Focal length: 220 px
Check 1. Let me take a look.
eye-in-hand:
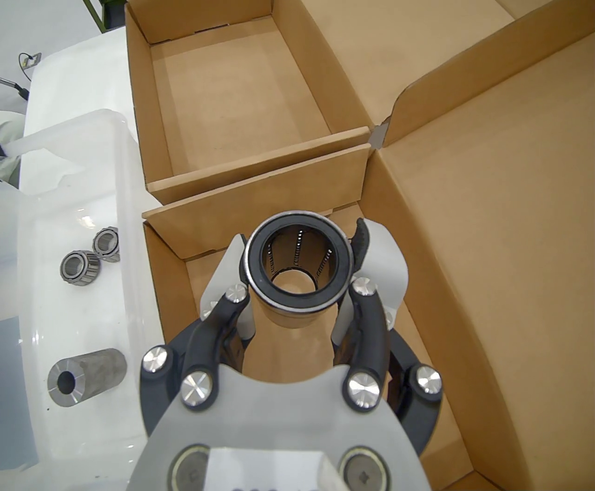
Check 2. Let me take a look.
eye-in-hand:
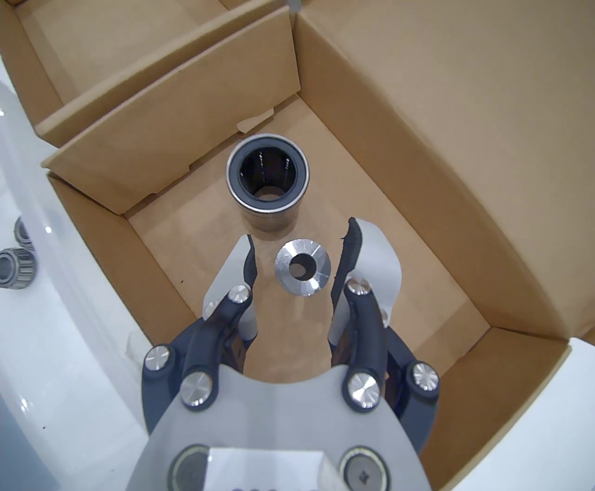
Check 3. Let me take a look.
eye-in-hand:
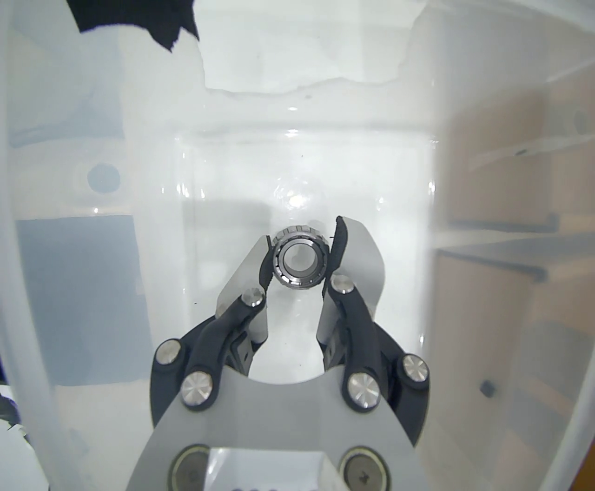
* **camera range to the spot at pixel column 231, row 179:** 14.1 centimetres
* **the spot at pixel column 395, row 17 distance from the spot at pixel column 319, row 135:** 9.4 centimetres
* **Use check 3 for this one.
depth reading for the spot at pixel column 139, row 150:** 13.3 centimetres
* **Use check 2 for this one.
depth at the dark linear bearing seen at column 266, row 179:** 17.4 centimetres
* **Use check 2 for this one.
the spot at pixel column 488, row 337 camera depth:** 18.5 centimetres
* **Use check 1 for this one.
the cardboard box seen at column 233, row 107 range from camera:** 28.6 centimetres
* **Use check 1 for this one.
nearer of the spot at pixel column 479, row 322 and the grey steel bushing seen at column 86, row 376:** the spot at pixel column 479, row 322
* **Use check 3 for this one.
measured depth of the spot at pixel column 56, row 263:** 14.0 centimetres
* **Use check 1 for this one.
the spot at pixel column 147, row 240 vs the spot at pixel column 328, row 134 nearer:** the spot at pixel column 147, row 240
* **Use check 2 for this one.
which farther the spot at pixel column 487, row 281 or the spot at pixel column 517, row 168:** the spot at pixel column 487, row 281
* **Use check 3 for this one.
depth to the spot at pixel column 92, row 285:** 14.4 centimetres
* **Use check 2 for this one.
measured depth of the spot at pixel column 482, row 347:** 18.3 centimetres
